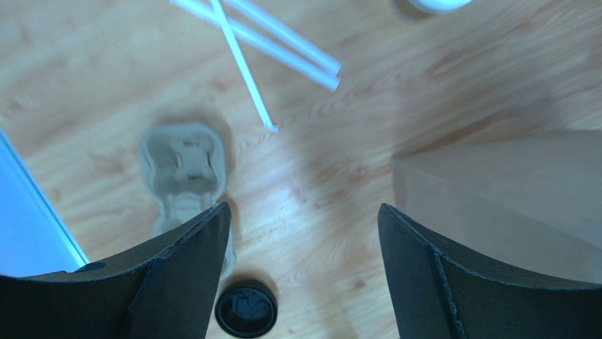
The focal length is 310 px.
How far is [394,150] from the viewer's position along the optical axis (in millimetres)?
431

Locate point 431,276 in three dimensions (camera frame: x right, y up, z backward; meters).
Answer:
(0.036, -0.029, -0.086)

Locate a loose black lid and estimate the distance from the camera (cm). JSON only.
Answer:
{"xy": [245, 310], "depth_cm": 45.8}

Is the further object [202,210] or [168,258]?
[202,210]

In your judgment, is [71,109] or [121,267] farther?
[71,109]

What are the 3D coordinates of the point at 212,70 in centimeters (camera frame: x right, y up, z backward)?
(-12.4, 13.6, -40.6)

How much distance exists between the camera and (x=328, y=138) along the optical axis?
0.426 meters

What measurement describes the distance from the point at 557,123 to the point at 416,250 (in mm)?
473

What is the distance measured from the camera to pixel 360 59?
1.337 ft

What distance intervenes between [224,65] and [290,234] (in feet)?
0.832

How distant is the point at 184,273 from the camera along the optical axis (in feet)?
0.306

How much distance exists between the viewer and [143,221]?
1.449 ft

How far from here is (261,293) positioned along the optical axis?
0.439 meters

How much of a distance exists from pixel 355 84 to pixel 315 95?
0.186 ft

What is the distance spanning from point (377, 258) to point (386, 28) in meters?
0.325

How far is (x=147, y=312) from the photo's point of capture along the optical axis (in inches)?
2.84

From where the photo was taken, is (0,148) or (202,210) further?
(0,148)

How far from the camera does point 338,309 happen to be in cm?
47.5
